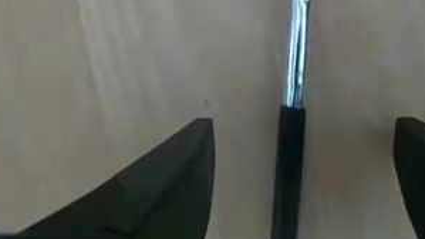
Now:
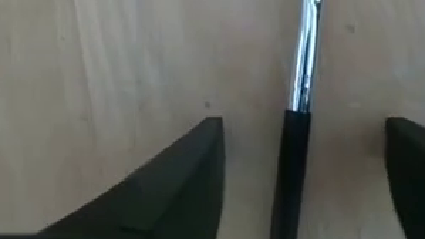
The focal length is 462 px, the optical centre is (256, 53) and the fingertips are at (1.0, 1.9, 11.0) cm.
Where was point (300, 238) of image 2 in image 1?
[301, 235]
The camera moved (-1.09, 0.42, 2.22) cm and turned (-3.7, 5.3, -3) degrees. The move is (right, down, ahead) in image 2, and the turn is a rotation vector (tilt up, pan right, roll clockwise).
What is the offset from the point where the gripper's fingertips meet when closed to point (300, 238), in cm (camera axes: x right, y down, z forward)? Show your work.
Match in image 1: (301, 235)
Lens distortion: small
Without the rotation = (301, 235) rotated by (3.7, -5.3, 3) degrees = (249, 202)
Parallax in x = 249 − 300 = -51 px
Pixels from centre = 249 − 256 = -7 px
Depth = (focal length × move right − pixels from centre × move ahead) / parallax = (462 × (-1.09) − (-7) × 2.22) / (-51) = (-503.58 − (-15.54)) / (-51) = -488.04 / (-51) = 9.6 cm
Right of the camera = (x − centre x) × depth / focal length = (300 − 256) × 9.6 / 462 = 0.9 cm
Down from the camera = (y − centre y) × depth / focal length = (238 − 53) × 9.6 / 462 = 3.8 cm
Offset = (right, down, depth) − fingertips = (0.9, 3.8, 9.6) − (1.0, 1.9, 11.0) = (-0.1, 1.9, -1.4) cm
Between the fingers? maybe
